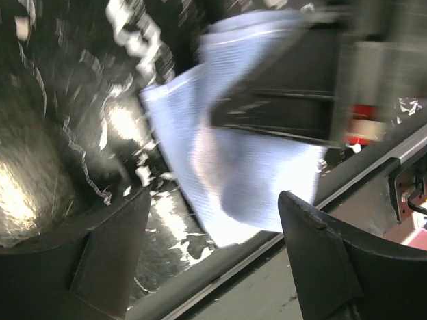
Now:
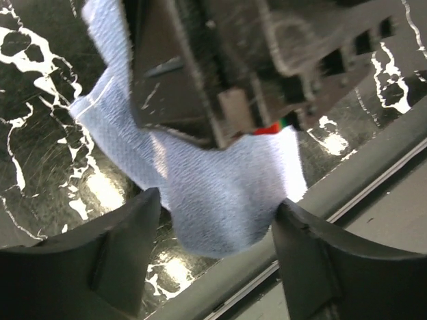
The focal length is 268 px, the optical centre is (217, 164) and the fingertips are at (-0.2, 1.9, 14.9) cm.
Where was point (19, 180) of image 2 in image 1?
[102, 141]
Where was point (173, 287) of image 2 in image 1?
[197, 255]
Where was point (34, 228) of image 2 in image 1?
[102, 185]
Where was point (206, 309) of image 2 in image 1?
[207, 280]
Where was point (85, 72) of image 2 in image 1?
[178, 63]
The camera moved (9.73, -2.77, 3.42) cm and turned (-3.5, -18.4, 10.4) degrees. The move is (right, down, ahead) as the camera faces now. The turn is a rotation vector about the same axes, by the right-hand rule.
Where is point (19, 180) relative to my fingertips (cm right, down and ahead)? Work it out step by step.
Same point in image 1: (102, 141)
Lens distortion: small
With the camera's turn undone = (102, 141) rotated by (3.5, 18.4, -10.4) degrees = (190, 139)
Parallax in x = 190 - 19 = 171 px
Pixels from centre = 190 - 217 = -27 px
Depth = (focal length · move right - pixels from centre · move ahead) / parallax = (268 · 9.73 - (-27) · 3.42) / 171 = (2607.64 - (-92.34)) / 171 = 2699.98 / 171 = 15.8 cm
Right of the camera = (x - centre x) · depth / focal length = (19 - 217) · 15.8 / 268 = -11.7 cm
Down from the camera = (y - centre y) · depth / focal length = (180 - 164) · 15.8 / 268 = 0.9 cm
From the fingertips = (right, down, depth) - fingertips = (-11.7, 0.9, 15.8) - (-0.2, 1.9, 14.9) = (-11.5, -1.0, 0.9) cm
Between the fingers? no
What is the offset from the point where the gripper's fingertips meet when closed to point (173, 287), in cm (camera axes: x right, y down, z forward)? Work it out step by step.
Same point in image 1: (197, 255)
Lens distortion: small
With the camera's turn undone = (197, 255) rotated by (3.5, 18.4, -10.4) degrees = (299, 234)
Parallax in x = 299 - 173 = 126 px
Pixels from centre = 299 - 217 = 82 px
Depth = (focal length · move right - pixels from centre · move ahead) / parallax = (268 · 9.73 - 82 · 3.42) / 126 = (2607.64 - 280.44) / 126 = 2327.2 / 126 = 18.5 cm
Right of the camera = (x - centre x) · depth / focal length = (173 - 217) · 18.5 / 268 = -3.0 cm
Down from the camera = (y - centre y) · depth / focal length = (287 - 164) · 18.5 / 268 = 8.5 cm
From the fingertips = (right, down, depth) - fingertips = (-3.0, 8.5, 18.5) - (-0.2, 1.9, 14.9) = (-2.8, 6.6, 3.6) cm
Between the fingers? no
